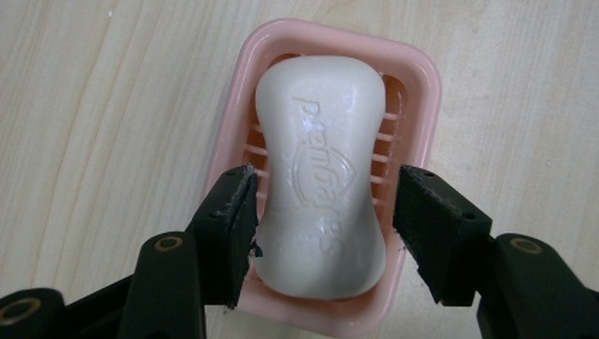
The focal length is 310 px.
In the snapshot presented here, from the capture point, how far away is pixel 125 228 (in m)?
0.158

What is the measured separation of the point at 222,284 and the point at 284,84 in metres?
0.071

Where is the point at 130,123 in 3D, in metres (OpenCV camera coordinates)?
(-0.089, -0.024, 0.160)

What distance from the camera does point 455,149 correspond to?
0.153 meters

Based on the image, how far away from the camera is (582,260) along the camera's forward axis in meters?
0.148

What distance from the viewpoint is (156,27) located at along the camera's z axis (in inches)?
6.36

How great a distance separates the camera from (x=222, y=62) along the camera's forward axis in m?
0.159

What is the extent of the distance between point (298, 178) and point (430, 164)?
80 mm

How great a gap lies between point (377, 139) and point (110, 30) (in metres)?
0.151

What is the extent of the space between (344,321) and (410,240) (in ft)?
0.173

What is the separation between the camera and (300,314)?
0.122 m

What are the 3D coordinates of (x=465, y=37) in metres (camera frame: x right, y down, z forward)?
(0.084, -0.067, 0.154)

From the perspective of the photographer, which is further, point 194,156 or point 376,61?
point 194,156

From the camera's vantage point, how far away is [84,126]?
16.1 cm

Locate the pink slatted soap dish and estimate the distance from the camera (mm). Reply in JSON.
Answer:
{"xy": [424, 85], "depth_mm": 125}

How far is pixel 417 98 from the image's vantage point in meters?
0.126

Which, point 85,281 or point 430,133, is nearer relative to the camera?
point 430,133
